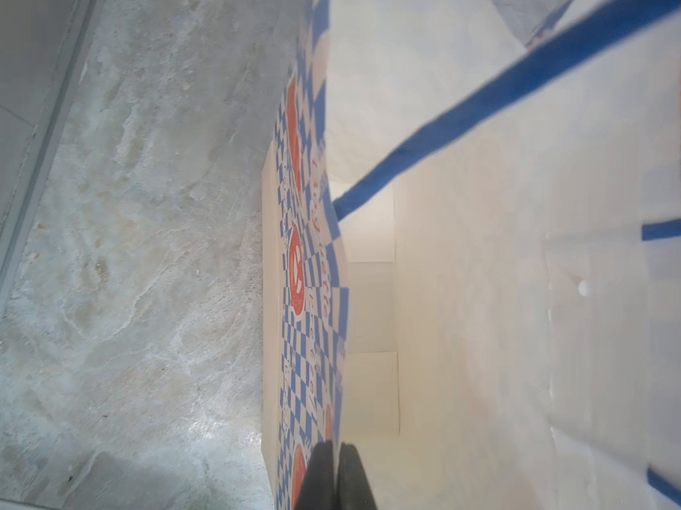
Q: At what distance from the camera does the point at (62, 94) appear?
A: I'd estimate 33.7 cm.
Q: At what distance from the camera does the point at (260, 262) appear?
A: I'd estimate 34.7 cm.
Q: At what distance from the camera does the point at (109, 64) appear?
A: I'd estimate 33.6 cm.
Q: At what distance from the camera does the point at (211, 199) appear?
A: I'd estimate 34.4 cm.
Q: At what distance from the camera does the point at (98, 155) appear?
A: I'd estimate 32.9 cm.
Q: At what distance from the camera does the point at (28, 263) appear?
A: I'd estimate 31.2 cm.
